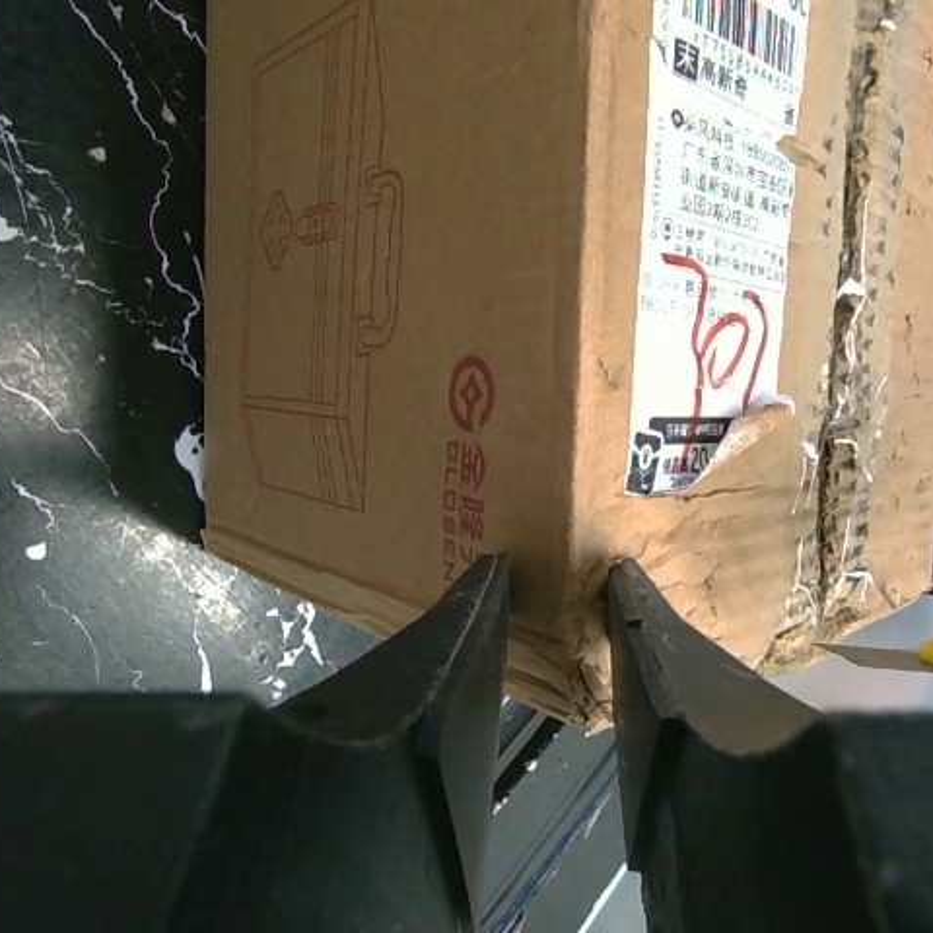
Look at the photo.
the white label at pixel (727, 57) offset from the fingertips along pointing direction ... 3.1 inches
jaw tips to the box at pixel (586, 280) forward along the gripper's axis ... 1.1 inches
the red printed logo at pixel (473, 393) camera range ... 5.9 inches
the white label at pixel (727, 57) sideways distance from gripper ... 1.3 inches right
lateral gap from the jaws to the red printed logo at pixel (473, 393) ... 0.6 inches left
